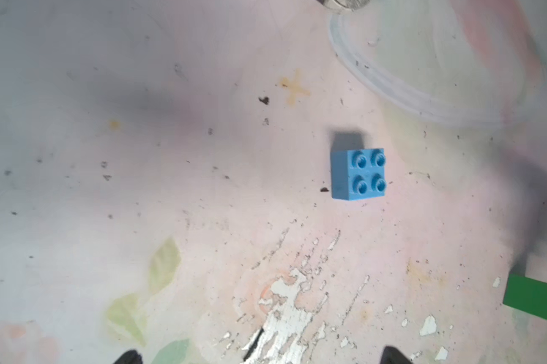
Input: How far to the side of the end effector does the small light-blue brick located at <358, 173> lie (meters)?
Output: 0.067 m to the right
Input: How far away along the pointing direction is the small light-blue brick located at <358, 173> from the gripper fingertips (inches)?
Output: 4.6 in
